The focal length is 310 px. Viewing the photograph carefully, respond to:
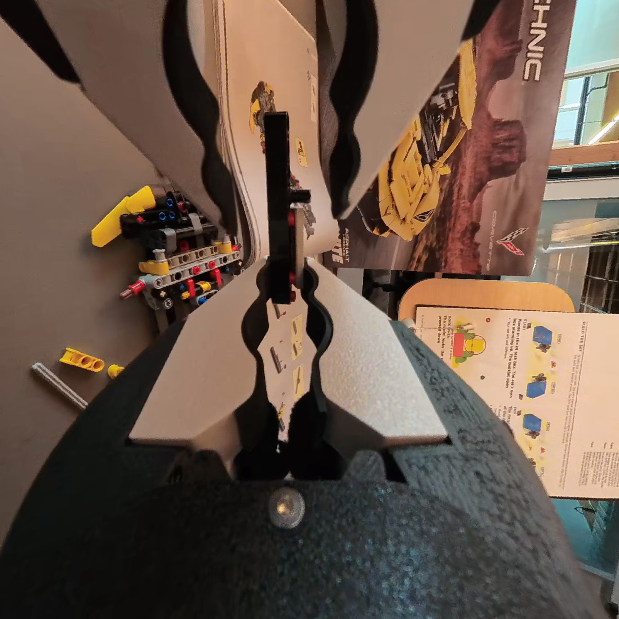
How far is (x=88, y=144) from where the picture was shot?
0.552ft

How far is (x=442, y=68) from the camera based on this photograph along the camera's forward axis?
0.217ft

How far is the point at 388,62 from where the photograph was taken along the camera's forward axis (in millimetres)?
63

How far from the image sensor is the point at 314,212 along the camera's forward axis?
1.230 ft

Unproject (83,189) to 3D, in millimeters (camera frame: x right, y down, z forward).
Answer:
(-132, -70, 169)

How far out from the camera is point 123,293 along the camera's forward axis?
0.18 m

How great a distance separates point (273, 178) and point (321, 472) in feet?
0.63

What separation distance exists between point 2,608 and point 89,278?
0.17 metres

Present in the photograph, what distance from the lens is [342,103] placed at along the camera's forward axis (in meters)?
0.07

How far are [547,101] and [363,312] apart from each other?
0.38 m

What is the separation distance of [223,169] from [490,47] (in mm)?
392

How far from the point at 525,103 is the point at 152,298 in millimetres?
411

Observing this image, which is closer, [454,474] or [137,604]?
[137,604]

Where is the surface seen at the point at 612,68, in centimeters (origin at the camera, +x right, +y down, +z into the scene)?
(263.9, -212.5, 279.9)

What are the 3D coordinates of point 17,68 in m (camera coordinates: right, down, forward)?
(-0.142, -0.117, 0.136)

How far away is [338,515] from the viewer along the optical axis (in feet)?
0.17

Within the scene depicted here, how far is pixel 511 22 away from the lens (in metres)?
0.31

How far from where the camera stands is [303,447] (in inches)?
9.70

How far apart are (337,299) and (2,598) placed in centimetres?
9.2
